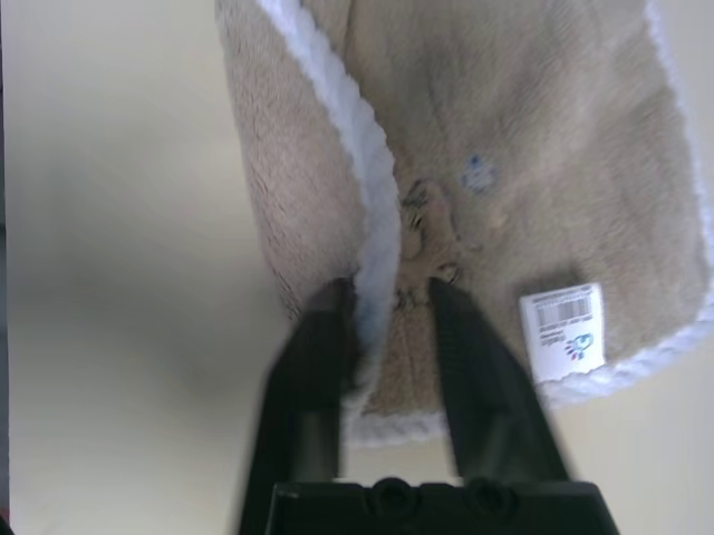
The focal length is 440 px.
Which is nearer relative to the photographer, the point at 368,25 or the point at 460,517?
the point at 460,517

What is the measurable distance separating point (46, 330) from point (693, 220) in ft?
0.752

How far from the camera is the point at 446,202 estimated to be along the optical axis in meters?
0.153

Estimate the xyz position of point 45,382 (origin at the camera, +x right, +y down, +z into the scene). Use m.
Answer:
(-0.104, 0.039, 0.147)

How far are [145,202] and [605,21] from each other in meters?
0.176

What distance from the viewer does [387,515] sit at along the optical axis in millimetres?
61

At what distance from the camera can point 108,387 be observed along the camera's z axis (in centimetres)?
14.8

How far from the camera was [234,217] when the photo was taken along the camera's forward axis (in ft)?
0.490

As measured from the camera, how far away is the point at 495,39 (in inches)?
6.22

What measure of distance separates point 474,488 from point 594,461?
12.4 centimetres

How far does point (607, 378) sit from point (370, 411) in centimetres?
8.4

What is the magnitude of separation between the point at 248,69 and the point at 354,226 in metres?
0.060

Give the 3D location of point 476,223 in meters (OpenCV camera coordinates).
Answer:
(0.043, -0.015, 0.153)

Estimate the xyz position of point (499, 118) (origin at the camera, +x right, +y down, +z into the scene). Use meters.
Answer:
(0.053, -0.053, 0.156)

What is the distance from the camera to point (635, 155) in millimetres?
157

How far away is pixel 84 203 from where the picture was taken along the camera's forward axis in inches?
5.83

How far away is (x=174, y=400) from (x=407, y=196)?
106 millimetres

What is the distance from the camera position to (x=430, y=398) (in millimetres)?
132

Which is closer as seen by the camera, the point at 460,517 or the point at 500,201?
the point at 460,517

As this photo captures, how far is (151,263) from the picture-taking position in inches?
5.85
